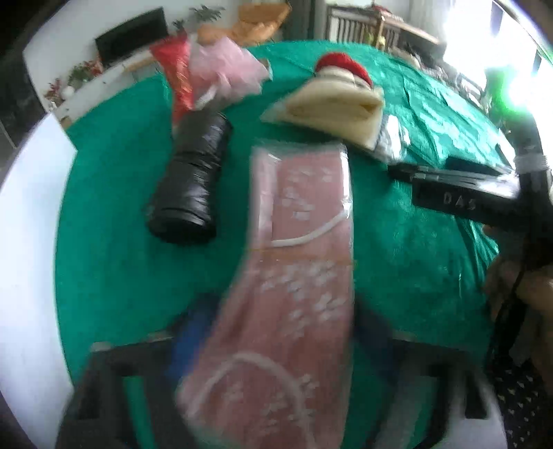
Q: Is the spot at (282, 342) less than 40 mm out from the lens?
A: no
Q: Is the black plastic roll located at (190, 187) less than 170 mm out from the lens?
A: yes
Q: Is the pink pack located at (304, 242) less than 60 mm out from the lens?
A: no
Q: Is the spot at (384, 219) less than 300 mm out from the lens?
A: yes
